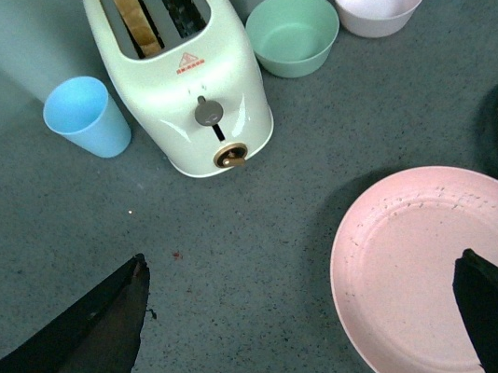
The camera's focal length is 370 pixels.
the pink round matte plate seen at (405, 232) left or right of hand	right
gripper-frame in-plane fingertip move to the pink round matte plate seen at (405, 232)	14 centimeters right; 17 centimeters down
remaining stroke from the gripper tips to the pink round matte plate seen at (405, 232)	24 centimeters
